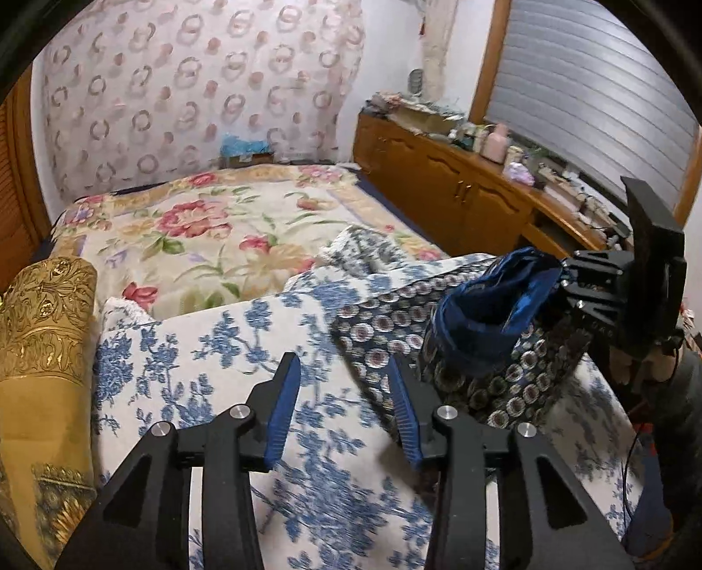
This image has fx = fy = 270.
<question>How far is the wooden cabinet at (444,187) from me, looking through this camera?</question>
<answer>That's 138.6 centimetres.</answer>
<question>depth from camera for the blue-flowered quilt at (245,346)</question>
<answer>Roughly 20.7 centimetres.</answer>
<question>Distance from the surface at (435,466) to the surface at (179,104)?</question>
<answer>That's roughly 195.1 centimetres.</answer>
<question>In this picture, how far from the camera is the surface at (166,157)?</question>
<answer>134.4 centimetres, roughly.</answer>
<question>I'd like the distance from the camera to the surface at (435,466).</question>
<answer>Somewhere near 6.2 centimetres.</answer>
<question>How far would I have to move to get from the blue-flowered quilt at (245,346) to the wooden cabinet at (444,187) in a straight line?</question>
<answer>My estimate is 145.0 centimetres.</answer>
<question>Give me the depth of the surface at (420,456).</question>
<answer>I'd estimate 6.2 centimetres.</answer>
